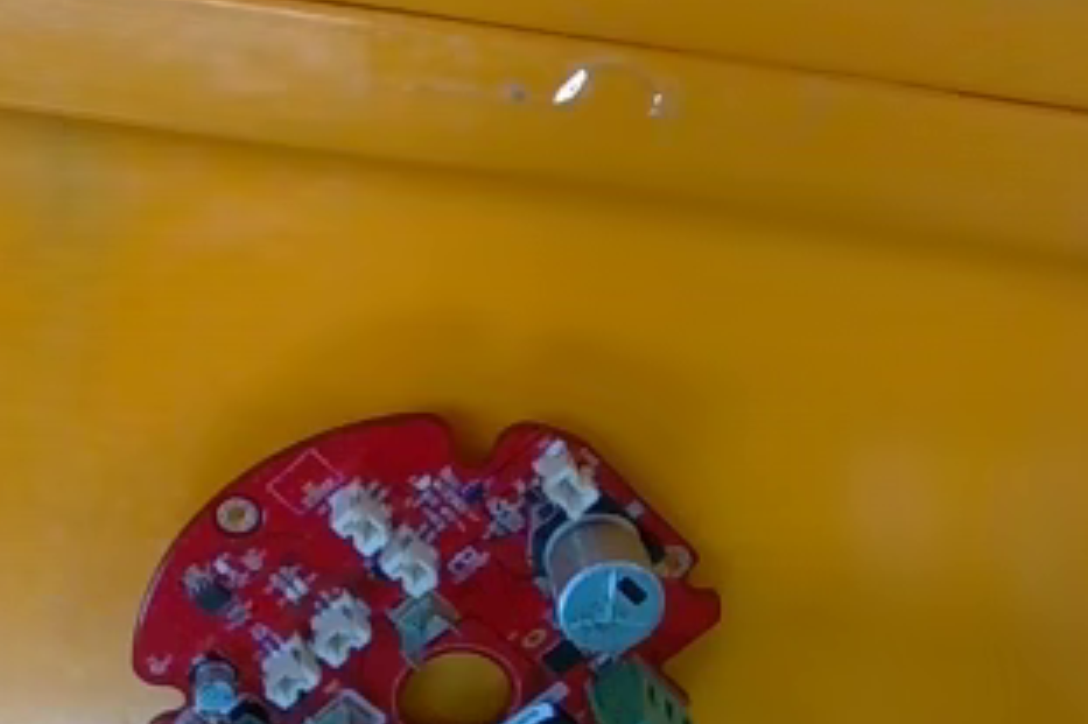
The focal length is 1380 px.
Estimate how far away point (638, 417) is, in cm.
22.0
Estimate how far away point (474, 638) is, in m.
0.22
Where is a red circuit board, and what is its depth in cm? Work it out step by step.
Location: (264, 561)
Endpoints: (138, 630), (676, 653)
Size in the image = sqrt((676 - 138)**2 + (653 - 630)**2) = 538 px
True size ~ 8.8 cm
Depth = focal length * true size / size in the image = 1380 * 8.8 / 538 = 22.6 cm
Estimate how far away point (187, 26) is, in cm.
14.1
